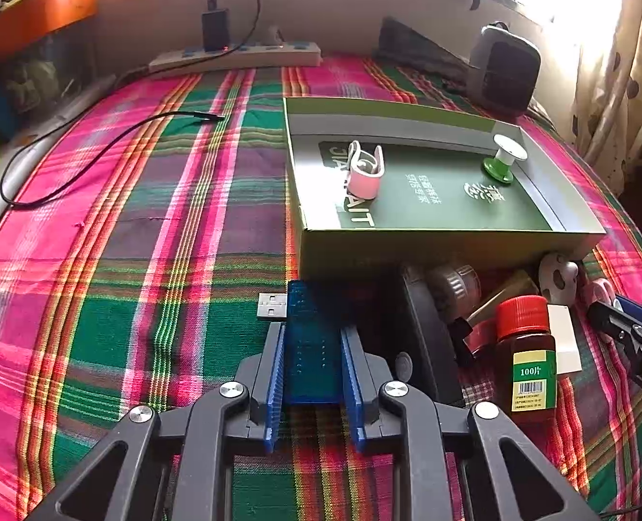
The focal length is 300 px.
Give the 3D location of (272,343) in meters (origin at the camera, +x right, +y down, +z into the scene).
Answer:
(-0.017, 0.030, 0.104)

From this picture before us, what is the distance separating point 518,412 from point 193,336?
0.145 meters

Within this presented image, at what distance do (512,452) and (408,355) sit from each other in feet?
0.208

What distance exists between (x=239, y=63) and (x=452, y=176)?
0.336 m

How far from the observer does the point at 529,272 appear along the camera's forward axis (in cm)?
16.5

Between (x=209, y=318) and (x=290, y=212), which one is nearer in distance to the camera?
(x=209, y=318)

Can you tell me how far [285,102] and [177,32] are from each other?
0.392 meters

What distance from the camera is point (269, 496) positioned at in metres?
0.087

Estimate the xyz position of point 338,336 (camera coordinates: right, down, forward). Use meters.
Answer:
(0.007, 0.031, 0.118)

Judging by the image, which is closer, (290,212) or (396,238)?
(396,238)

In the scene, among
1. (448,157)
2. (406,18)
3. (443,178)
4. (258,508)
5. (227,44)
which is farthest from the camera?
(406,18)

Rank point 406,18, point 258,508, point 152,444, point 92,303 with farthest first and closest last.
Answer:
point 406,18
point 92,303
point 258,508
point 152,444

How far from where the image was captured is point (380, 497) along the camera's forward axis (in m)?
0.089

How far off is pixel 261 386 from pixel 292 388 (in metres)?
0.031

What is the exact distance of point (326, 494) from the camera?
9.0 cm

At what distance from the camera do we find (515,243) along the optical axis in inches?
5.59

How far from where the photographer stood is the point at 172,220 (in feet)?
0.544

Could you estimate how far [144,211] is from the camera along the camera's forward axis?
168 millimetres

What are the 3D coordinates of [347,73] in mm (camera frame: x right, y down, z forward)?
(40, -263, 363)

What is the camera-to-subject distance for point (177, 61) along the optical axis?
1.061 feet

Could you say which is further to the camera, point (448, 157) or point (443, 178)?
point (448, 157)

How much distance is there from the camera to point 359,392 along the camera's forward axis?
78 millimetres

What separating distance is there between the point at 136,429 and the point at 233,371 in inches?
2.50
